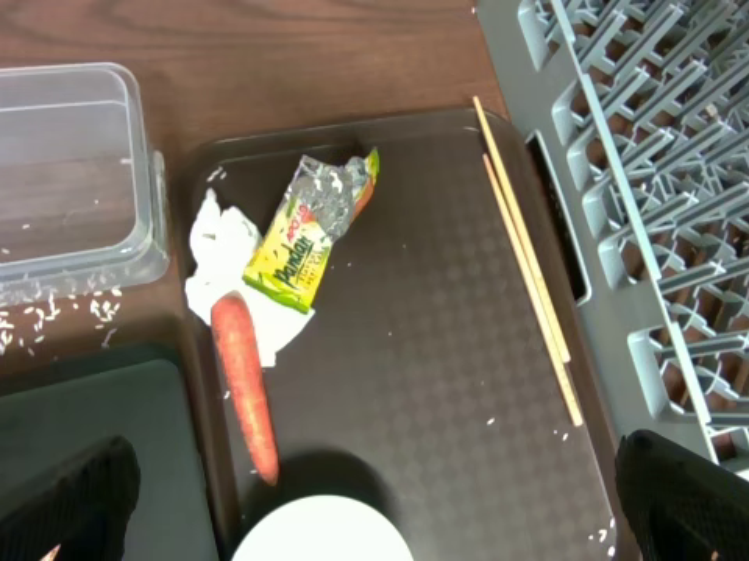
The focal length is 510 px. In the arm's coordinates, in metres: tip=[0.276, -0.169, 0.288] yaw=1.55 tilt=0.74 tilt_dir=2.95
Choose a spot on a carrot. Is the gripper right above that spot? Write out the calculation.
Carrot: at (234, 332)
Where the gripper would land: (313, 432)
Gap right in the image ≈ -0.059 m
Gap up in the image ≈ 0.067 m
Image right, in the arm's axes = (cos(yaw), sin(yaw)) = (cos(1.55), sin(1.55)) = (0.021, 1.000)
Image up, in the arm's axes = (-sin(yaw), cos(yaw)) = (-1.000, 0.021)
Move = gap right · image right + gap up · image up = -0.059 · (0.021, 1.000) + 0.067 · (-1.000, 0.021) = (-0.068, -0.058) m
Goal = tip + move = (0.276, -0.169) + (-0.068, -0.058) = (0.208, -0.227) m
Length of the move = √((-0.068)² + (-0.058)²) = 0.089 m
Lined up (within 0.02 m)? 0.089 ≥ 0.02, so no
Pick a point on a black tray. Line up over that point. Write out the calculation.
Black tray: at (414, 360)
Where the gripper would land: (313, 432)
Gap right in the image ≈ 0.075 m
Gap up in the image ≈ 0.055 m
Image right, in the arm's axes = (cos(yaw), sin(yaw)) = (cos(1.55), sin(1.55)) = (0.021, 1.000)
Image up, in the arm's axes = (-sin(yaw), cos(yaw)) = (-1.000, 0.021)
Move = gap right · image right + gap up · image up = 0.075 · (0.021, 1.000) + 0.055 · (-1.000, 0.021) = (-0.053, 0.076) m
Goal = tip + move = (0.276, -0.169) + (-0.053, 0.076) = (0.223, -0.093) m
Length of the move = √((-0.053)² + 0.076²) = 0.093 m
Lined up before the move (within 0.02 m)? 0.093 ≥ 0.02, so no
